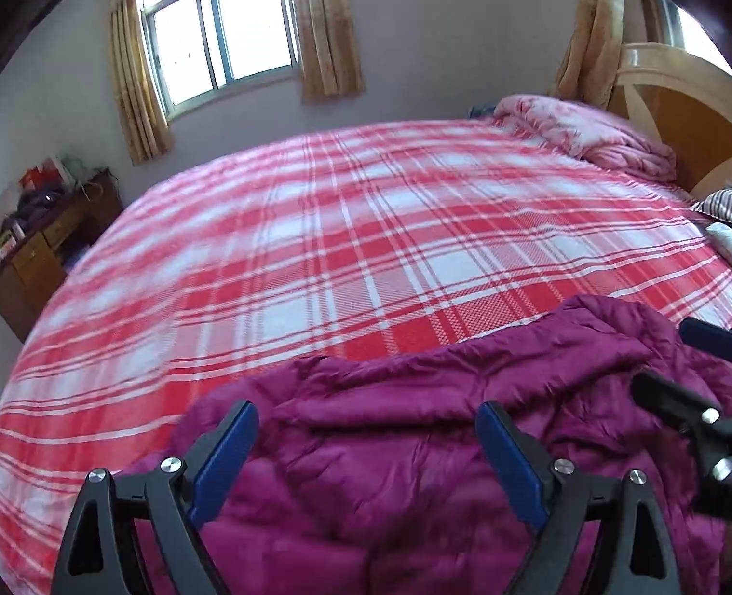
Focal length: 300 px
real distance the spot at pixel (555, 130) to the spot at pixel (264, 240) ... 32.3 inches
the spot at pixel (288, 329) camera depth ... 9.7 inches
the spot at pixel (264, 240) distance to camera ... 14.7 inches
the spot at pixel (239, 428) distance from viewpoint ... 3.6 inches
